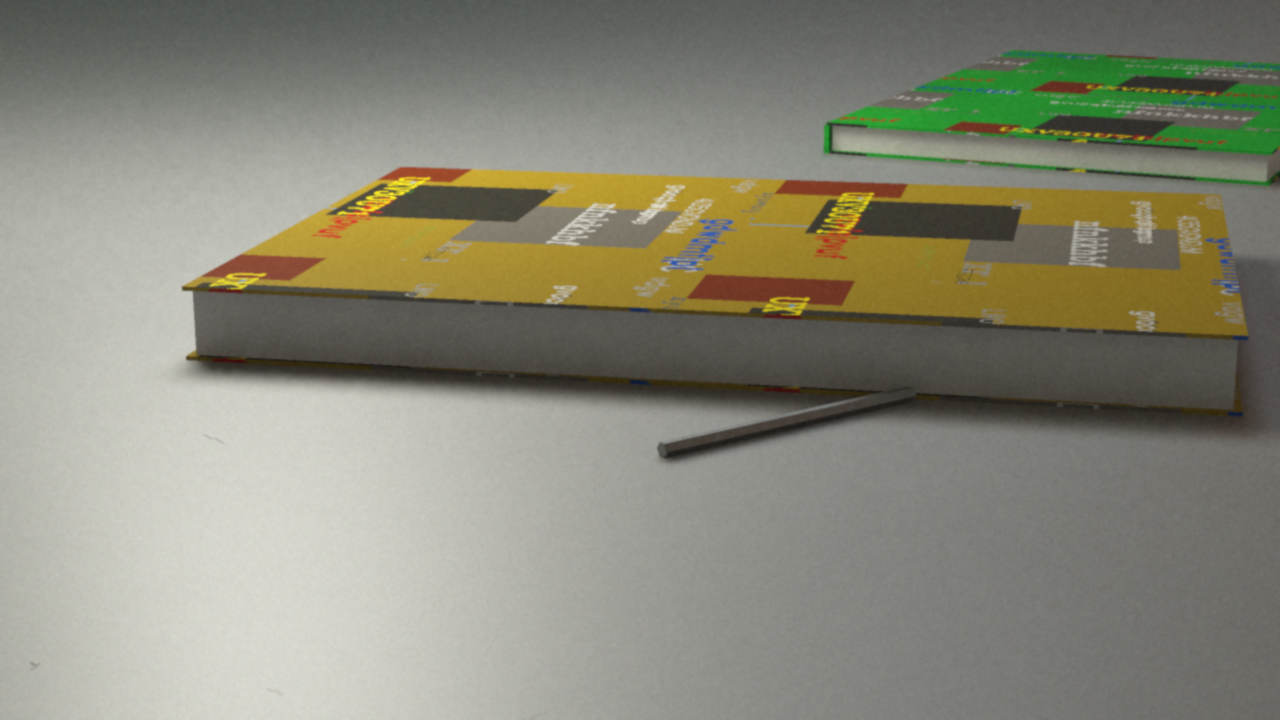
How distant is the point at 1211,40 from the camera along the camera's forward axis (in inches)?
44.23

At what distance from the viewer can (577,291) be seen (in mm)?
513

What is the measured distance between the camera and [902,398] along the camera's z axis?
0.484 m

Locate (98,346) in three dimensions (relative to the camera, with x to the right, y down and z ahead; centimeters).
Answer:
(-13.1, -0.3, 53.7)

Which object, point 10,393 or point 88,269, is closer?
point 10,393

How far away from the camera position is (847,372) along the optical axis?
1.616ft

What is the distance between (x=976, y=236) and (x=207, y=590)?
26.1 centimetres

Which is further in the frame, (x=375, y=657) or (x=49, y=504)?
(x=49, y=504)

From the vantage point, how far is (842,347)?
49.1cm

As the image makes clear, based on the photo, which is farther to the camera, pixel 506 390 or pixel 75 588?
pixel 506 390

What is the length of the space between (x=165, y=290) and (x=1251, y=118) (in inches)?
16.15

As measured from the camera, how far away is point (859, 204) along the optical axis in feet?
2.012

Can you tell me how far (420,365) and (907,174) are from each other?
29.0cm

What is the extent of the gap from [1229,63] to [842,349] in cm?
51.8

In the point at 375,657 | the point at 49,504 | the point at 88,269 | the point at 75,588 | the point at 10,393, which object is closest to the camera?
the point at 375,657

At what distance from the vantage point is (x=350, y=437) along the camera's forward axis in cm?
46.3

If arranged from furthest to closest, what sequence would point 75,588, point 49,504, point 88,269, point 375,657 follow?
point 88,269 → point 49,504 → point 75,588 → point 375,657

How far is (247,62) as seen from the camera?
1056mm

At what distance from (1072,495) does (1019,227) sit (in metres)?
0.169

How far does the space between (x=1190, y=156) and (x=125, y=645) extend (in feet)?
1.599

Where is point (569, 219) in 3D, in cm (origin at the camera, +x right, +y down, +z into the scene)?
(-1.9, -3.8, 59.5)

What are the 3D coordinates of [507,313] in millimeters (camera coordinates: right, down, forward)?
(-30, -11, 506)

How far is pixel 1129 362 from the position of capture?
0.479m
